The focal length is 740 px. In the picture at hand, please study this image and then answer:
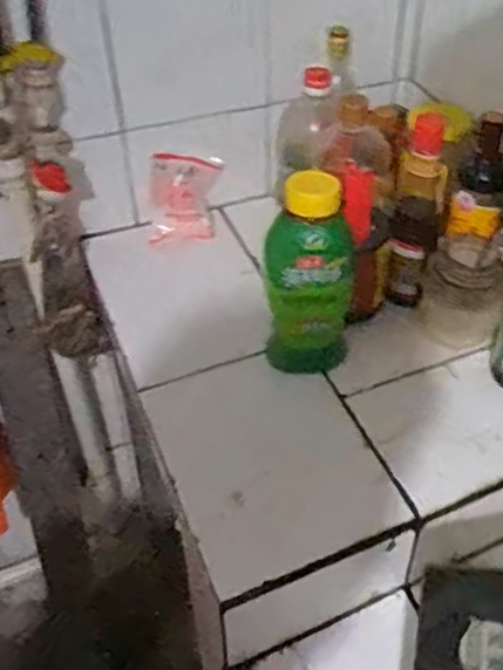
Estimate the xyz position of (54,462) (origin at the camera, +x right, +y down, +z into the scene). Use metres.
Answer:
(-0.316, 0.205, 1.283)

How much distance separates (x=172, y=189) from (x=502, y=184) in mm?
473

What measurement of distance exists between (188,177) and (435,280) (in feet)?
1.319

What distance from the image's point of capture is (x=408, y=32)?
1046 millimetres

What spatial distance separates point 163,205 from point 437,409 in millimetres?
507

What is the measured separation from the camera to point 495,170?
2.816 feet

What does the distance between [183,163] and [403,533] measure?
609mm

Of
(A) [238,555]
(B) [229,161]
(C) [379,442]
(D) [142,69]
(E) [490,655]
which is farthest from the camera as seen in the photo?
(B) [229,161]

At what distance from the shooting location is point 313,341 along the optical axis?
85.1 cm

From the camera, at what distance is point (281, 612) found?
2.454 ft

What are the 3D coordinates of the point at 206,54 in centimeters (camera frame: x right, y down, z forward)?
(-5.8, -38.0, 99.7)

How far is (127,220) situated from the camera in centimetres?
109.3

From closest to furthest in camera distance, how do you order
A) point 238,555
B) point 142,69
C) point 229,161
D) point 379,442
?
point 238,555 < point 379,442 < point 142,69 < point 229,161

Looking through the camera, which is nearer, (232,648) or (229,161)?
(232,648)

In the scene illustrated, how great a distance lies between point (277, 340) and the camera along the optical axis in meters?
0.861

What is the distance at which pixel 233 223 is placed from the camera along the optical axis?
1131 millimetres

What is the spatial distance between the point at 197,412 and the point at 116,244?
0.359 m

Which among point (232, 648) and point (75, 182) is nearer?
point (232, 648)

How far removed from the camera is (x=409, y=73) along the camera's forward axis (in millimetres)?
1090

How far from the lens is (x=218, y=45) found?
993 millimetres

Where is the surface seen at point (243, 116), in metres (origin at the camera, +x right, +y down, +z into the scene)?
(-0.009, -0.315, 1.061)

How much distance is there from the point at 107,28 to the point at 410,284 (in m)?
0.495

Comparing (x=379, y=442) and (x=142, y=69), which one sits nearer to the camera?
(x=379, y=442)
